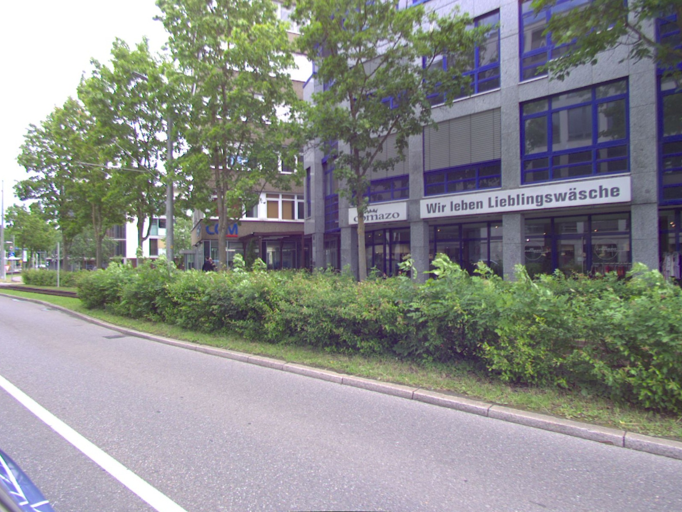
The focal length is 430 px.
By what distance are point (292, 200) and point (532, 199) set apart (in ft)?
70.7

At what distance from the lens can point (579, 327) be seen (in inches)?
189

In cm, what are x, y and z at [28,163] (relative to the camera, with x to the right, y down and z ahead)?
(-2314, -663, 3152)

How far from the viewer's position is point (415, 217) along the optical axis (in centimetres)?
1700

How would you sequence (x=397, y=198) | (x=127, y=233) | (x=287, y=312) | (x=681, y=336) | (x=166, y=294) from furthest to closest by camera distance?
(x=127, y=233) > (x=397, y=198) > (x=166, y=294) > (x=287, y=312) > (x=681, y=336)

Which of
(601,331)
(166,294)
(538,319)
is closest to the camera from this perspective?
(601,331)

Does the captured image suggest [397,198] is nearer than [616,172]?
No

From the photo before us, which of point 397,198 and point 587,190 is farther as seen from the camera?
point 397,198

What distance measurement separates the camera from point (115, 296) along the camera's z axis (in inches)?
488

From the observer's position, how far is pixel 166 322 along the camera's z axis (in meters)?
10.4

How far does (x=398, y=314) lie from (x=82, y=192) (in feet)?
96.2

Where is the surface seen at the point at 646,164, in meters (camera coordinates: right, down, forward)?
(8.69, -2.54, 12.05)

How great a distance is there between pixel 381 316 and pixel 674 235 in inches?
500

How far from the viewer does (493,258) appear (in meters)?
18.5

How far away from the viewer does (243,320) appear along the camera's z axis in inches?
334

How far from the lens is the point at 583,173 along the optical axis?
13247 mm

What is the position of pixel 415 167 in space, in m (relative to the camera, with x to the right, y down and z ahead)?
(2.98, -3.43, 16.99)

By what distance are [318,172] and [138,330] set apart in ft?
48.1

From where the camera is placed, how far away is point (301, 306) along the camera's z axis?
7488 millimetres

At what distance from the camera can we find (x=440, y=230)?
776 inches

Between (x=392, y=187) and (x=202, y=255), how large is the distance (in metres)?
15.3

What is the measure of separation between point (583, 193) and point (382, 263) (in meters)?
11.6

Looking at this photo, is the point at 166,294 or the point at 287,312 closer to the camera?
the point at 287,312
